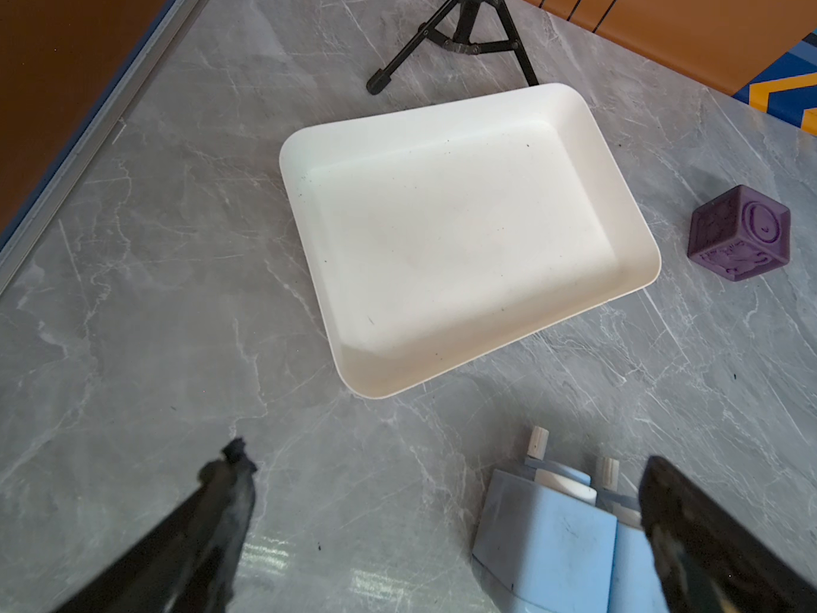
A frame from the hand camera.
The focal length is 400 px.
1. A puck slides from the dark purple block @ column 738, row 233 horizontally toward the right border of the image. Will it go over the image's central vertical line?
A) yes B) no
B
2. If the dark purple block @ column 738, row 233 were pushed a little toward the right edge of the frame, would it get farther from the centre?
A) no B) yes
B
